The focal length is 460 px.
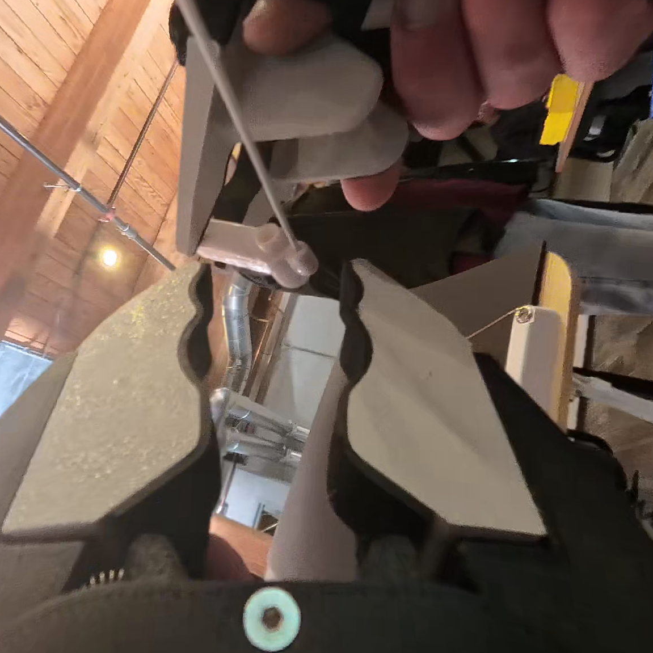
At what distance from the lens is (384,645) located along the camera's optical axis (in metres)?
0.050

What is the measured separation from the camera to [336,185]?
103.8cm

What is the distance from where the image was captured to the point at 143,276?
3461mm

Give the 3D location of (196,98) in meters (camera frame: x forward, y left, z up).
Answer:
(0.129, 0.040, 0.069)

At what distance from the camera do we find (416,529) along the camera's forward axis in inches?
2.63

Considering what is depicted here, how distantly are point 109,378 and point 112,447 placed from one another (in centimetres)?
1.7

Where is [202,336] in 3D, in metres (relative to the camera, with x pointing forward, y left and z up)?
(0.100, 0.029, -0.002)

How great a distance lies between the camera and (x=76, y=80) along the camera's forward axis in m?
2.491

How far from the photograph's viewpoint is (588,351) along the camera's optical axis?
449.5 cm

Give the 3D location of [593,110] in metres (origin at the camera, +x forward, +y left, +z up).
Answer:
(2.161, -1.173, 0.988)

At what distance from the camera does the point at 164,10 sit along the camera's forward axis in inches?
105.17

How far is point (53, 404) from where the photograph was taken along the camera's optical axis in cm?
7.5

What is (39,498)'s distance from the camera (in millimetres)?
62
